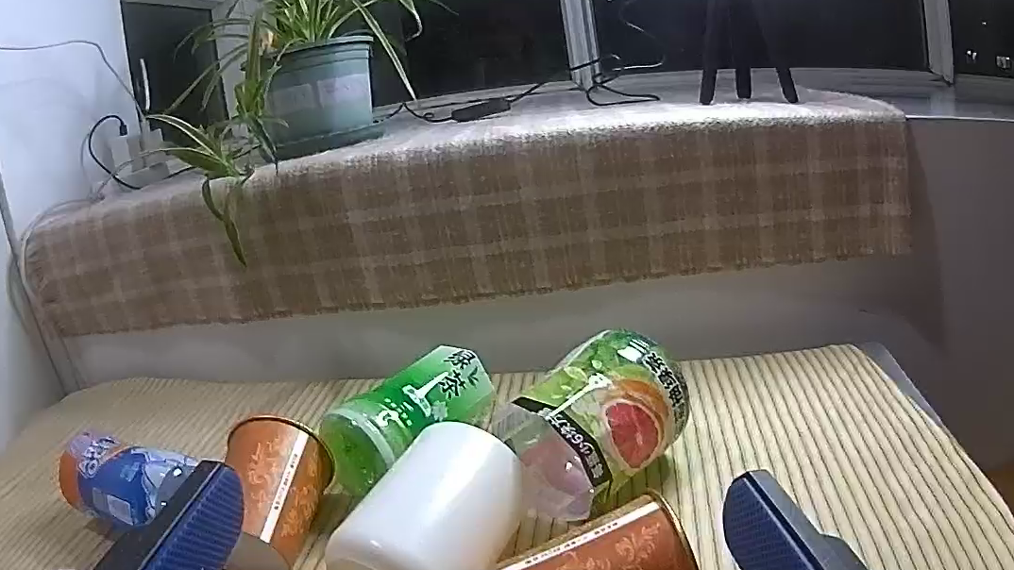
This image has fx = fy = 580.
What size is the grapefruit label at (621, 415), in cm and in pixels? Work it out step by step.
Real size ≈ 8.1 cm
Edge pixels: (568, 354), (658, 456)
Size in the image = √((658 − 568)² + (456 − 354)²) = 136 px
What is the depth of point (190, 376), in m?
0.571
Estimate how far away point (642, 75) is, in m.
1.123
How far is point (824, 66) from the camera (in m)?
1.068
